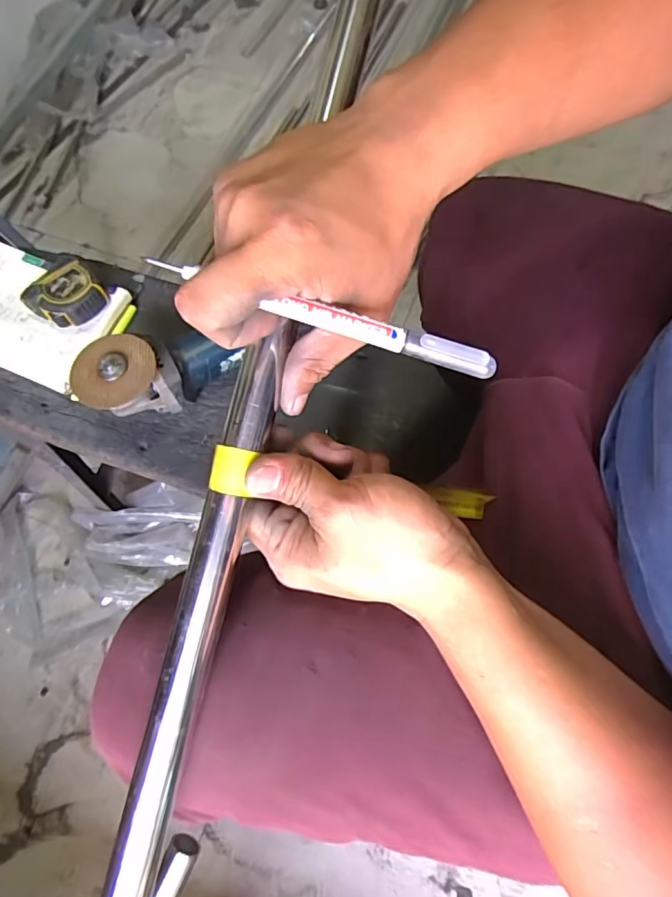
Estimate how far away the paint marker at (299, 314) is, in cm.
23.7
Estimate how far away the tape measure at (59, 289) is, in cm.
62.2
